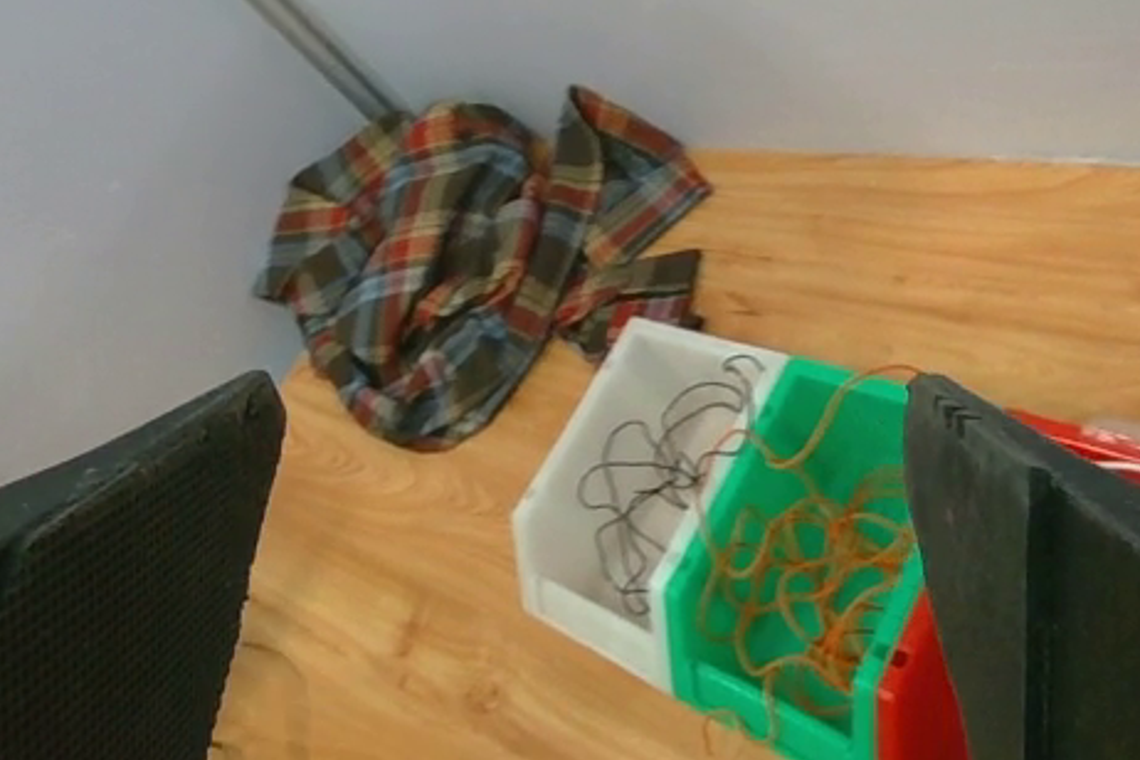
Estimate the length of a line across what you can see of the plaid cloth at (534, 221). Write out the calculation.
Physical size ≈ 37.1 cm
Edge pixels: (306, 338), (679, 147)
Apparent size = √((679 − 306)² + (338 − 147)²) = 419 px
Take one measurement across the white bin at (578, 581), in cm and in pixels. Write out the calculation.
Physical size ≈ 18.4 cm
Edge pixels: (579, 641), (685, 330)
Apparent size = √((685 − 579)² + (641 − 330)²) = 329 px
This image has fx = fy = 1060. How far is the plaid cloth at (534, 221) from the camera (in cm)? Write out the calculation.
Depth = focal length × physical size / apparent size = 1060 × 37.1 / 419 = 93.9 cm
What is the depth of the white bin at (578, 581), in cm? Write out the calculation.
Depth = focal length × physical size / apparent size = 1060 × 18.4 / 329 = 59.3 cm
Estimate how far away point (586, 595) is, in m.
0.638
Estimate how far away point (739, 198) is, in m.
0.789
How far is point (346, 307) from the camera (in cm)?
89.7
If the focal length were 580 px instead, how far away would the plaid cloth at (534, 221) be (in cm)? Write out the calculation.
Depth = focal length × physical size / apparent size = 580 × 37.1 / 419 = 51.4 cm
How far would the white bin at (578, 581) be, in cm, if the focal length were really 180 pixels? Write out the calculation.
Depth = focal length × physical size / apparent size = 180 × 18.4 / 329 = 10.1 cm
